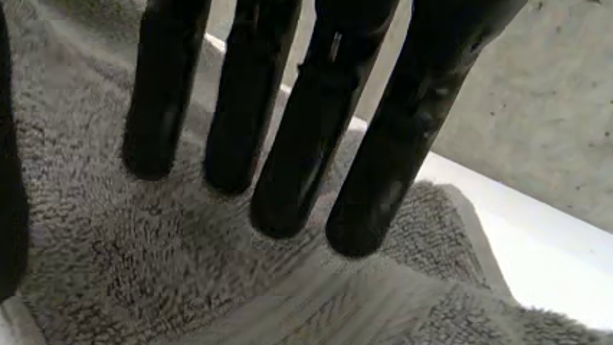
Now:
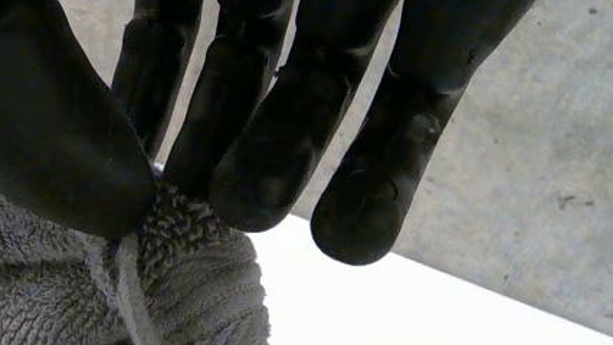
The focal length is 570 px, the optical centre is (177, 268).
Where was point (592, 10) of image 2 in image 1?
out of view
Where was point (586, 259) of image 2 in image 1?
out of view
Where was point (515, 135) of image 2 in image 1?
out of view
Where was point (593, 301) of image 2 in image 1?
out of view
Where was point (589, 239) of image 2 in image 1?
out of view
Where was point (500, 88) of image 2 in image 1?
out of view
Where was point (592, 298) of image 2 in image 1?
out of view
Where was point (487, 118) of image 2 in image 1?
out of view
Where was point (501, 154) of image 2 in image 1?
out of view
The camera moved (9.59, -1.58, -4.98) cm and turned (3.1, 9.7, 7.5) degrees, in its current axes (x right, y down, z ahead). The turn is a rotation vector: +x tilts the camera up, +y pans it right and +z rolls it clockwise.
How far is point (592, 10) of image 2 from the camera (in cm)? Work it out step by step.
In image 1: out of view, so can't triangulate
Depth ≈ 48.6 cm
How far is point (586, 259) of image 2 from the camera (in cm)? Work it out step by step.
In image 1: out of view, so can't triangulate
Depth ≈ 53.8 cm
